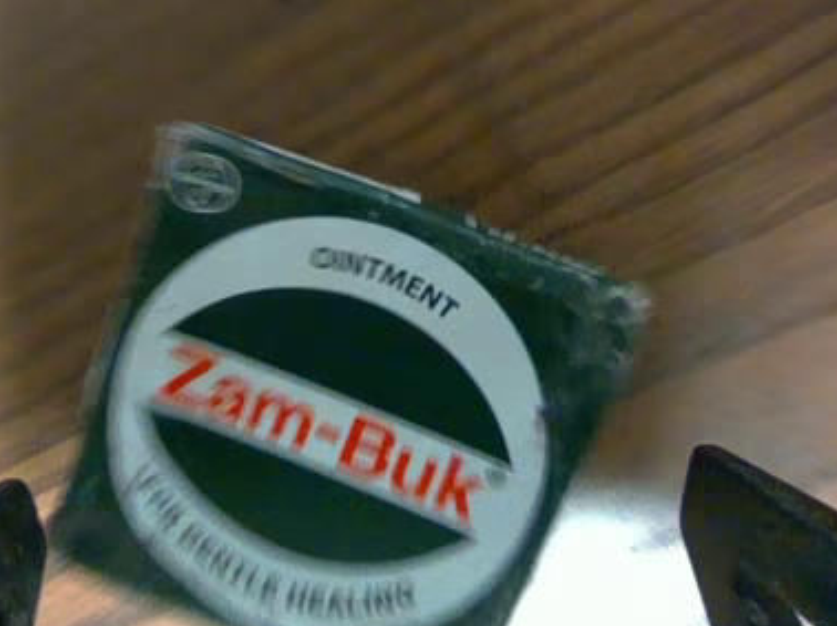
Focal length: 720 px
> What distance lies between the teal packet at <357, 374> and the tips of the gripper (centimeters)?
approx 2 centimeters
